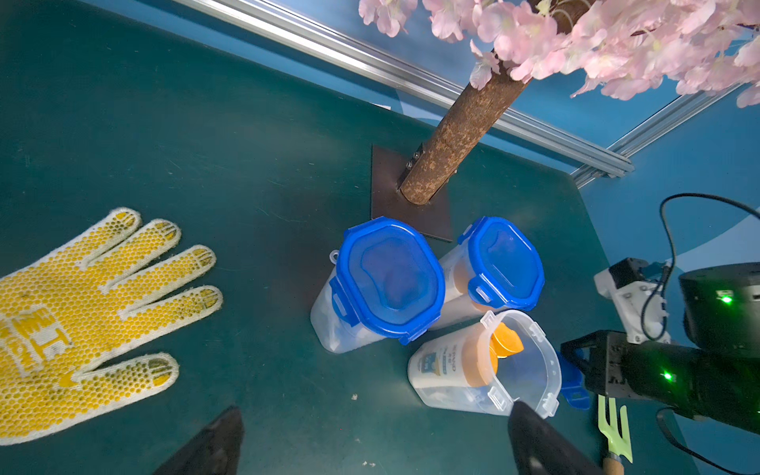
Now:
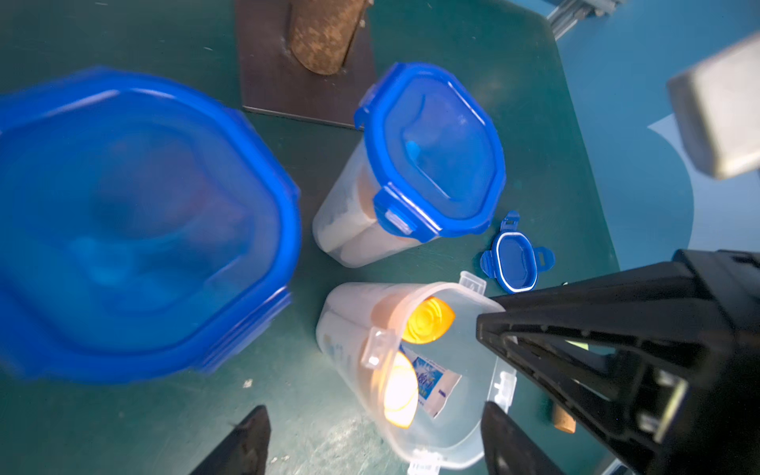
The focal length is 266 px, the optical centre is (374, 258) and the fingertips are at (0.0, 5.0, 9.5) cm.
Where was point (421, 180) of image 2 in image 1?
[497, 274]
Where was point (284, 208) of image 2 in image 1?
[439, 278]
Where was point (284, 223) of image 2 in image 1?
[439, 284]
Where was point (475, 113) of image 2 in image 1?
[525, 243]
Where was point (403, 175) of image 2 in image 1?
[489, 271]
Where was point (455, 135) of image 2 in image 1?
[513, 254]
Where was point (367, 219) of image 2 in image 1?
[457, 292]
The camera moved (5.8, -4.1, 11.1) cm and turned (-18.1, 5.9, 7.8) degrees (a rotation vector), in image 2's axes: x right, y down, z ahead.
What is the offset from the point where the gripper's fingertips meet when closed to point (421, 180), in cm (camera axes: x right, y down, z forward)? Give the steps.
In image 1: (497, 274)
Lens distortion: small
Corrected for the turn = (497, 274) rotated by (18.1, -5.9, -7.8) degrees = (465, 174)
Parallax in x = 465 - 421 = 44 px
Pixels from centre = 465 - 374 = 91 px
Depth = (focal length · move right - pixels from centre · move ahead) / parallax = (266 · 5.8 - 91 · 11.1) / 44 = (1542.8 - 1010.1) / 44 = 532.7 / 44 = 12.1 cm
Right of the camera ≈ 2.1 cm
Down from the camera ≈ -3.3 cm
Offset = (right, down, depth) - fingertips = (2.1, -3.3, 12.1) - (0.0, 5.0, 9.5) = (2.1, -8.3, 2.6) cm
Would the fingertips close on that exact spot? no
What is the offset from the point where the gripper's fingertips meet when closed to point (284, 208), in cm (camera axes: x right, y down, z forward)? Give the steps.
In image 1: (439, 278)
Lens distortion: small
Corrected for the turn = (439, 278) rotated by (18.1, -5.9, -7.8) degrees = (408, 186)
Parallax in x = 408 - 284 = 124 px
Pixels from centre = 408 - 374 = 34 px
Depth = (focal length · move right - pixels from centre · move ahead) / parallax = (266 · 5.8 - 34 · 11.1) / 124 = (1542.8 - 377.4) / 124 = 1165.4 / 124 = 9.4 cm
Right of the camera = (x - centre x) · depth / focal length = (284 - 374) · 9.4 / 266 = -3.2 cm
Down from the camera = (y - centre y) · depth / focal length = (208 - 258) · 9.4 / 266 = -1.8 cm
Offset = (right, down, depth) - fingertips = (-3.2, -1.8, 9.4) - (0.0, 5.0, 9.5) = (-3.2, -6.8, -0.1) cm
Would the fingertips close on that exact spot? no
